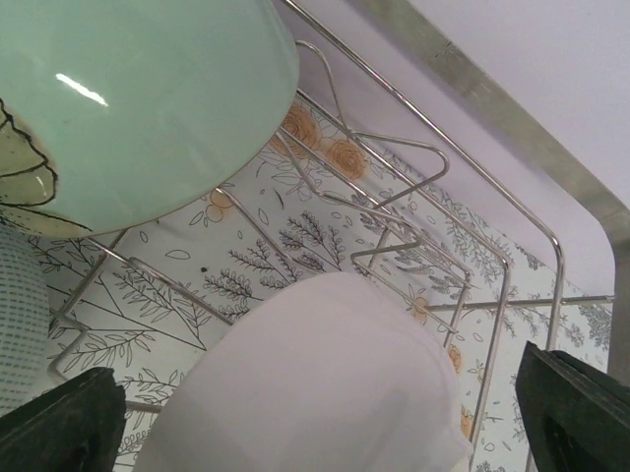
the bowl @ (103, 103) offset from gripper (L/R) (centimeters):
left by 5
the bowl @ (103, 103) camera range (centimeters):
11
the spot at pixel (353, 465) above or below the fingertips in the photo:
below
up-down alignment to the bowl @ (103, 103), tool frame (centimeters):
up by 6
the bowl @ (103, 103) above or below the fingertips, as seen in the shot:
above
